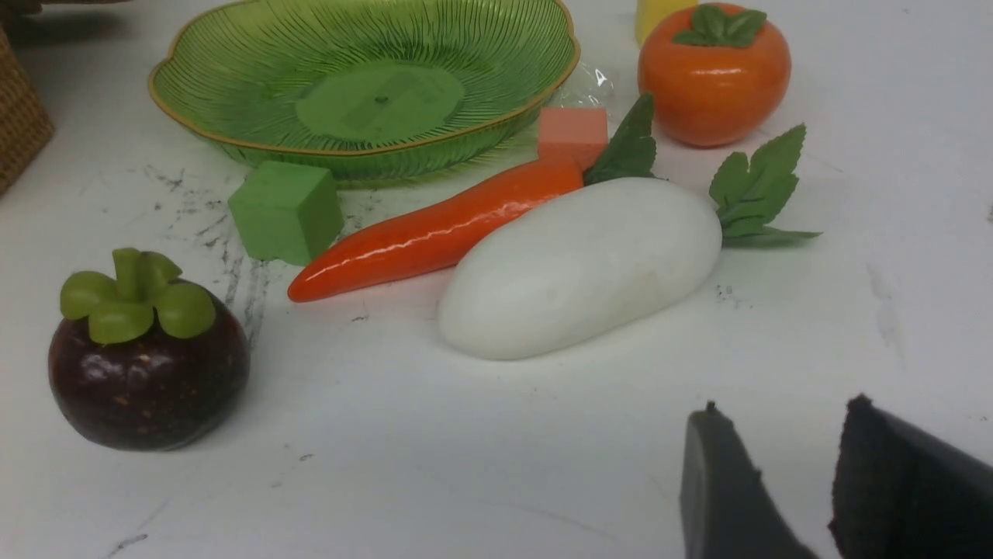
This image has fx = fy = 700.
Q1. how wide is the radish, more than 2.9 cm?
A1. Yep

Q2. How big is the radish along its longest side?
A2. 12.7 cm

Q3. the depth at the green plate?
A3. 47.0 cm

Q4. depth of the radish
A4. 27.8 cm

